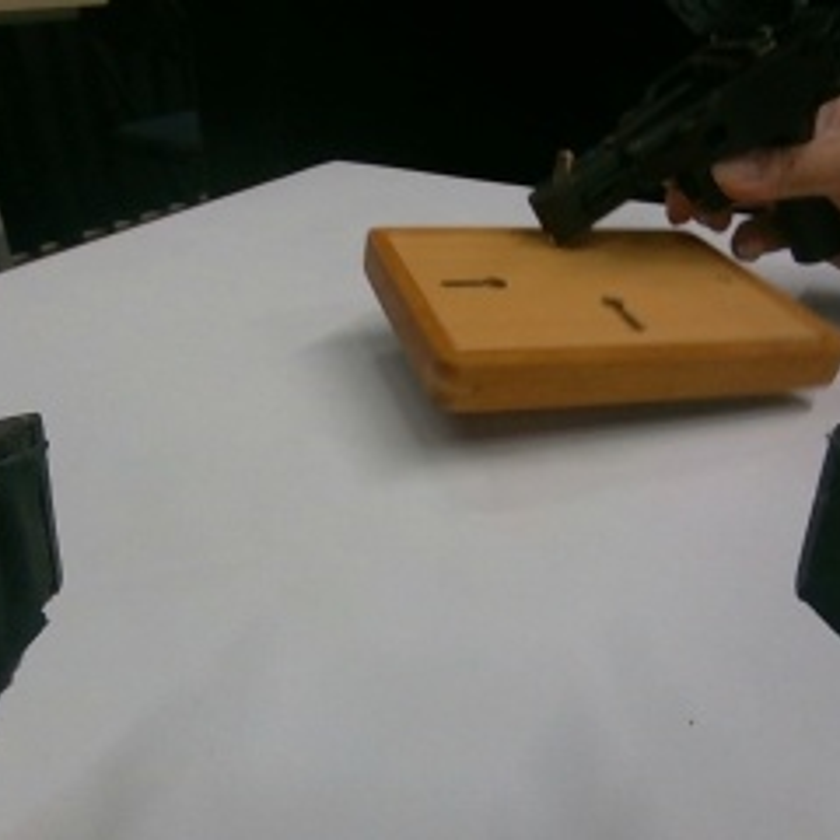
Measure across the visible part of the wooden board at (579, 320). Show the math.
Real size ≈ 17.3 cm
Edge pixels: (390, 320), (820, 320)
Apparent size = 820 − 390 = 430 px
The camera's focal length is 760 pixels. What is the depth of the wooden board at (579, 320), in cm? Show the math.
Distance = focal length × real size / apparent size = 760 × 17.3 / 430 = 30.6 cm
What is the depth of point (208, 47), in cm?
121.8
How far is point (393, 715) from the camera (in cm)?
18.9
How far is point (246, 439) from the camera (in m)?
0.301
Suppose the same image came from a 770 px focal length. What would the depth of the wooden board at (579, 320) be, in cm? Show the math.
Distance = focal length × real size / apparent size = 770 × 17.3 / 430 = 31.0 cm
